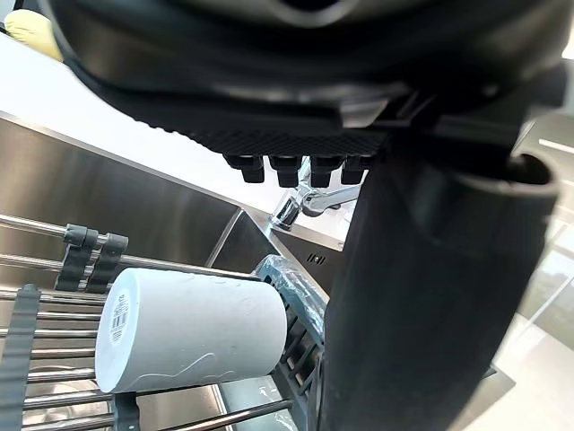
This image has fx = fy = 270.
Input: is the spot at (317,382) more distant from the lens than the spot at (77,153)
Output: No.
Input: What's the distance from my viewpoint to the spot at (419,162)? Give it in cm. Digits only.
Output: 4.5
Input: The spot at (77,153) to the spot at (48,294), how far? Give it in cm. Digits only.
Output: 16.5
